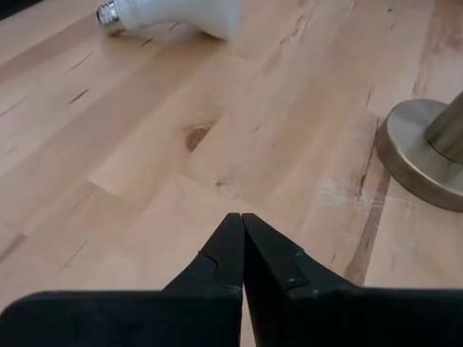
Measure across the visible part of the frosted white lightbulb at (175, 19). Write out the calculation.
Real size ≈ 12.9 cm
Endpoints: (98, 19), (239, 19)
Size in pixels = 239 - 98 = 141 px
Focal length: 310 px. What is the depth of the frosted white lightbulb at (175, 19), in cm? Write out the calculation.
Distance from the camera = focal length · real size / size in pixels = 310 · 12.9 / 141 = 28.4 cm
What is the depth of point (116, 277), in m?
0.165
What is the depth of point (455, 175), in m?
0.212
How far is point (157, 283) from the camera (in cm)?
16.6
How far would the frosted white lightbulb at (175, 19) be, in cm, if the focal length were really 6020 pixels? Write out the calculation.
Distance from the camera = focal length · real size / size in pixels = 6020 · 12.9 / 141 = 550.8 cm
